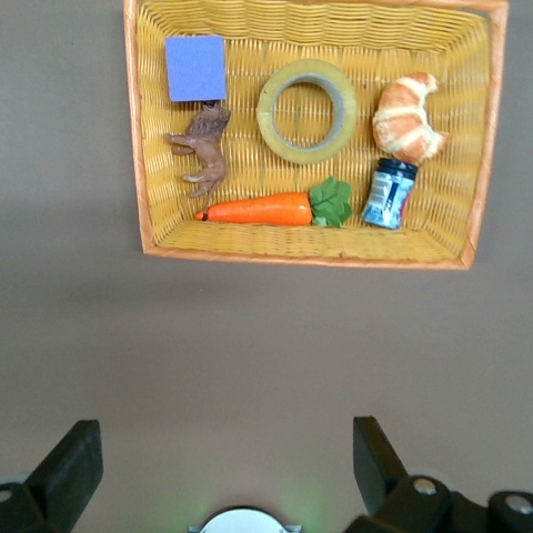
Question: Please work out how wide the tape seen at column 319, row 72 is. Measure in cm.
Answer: roughly 11.1 centimetres

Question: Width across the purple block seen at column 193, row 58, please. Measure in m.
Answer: roughly 0.059 metres

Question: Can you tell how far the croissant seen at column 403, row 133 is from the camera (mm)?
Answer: roughly 478 millimetres

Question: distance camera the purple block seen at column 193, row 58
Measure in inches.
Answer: roughly 17.2 inches

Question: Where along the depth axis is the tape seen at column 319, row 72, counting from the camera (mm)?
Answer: roughly 463 millimetres

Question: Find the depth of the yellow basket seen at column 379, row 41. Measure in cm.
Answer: roughly 48.1 centimetres

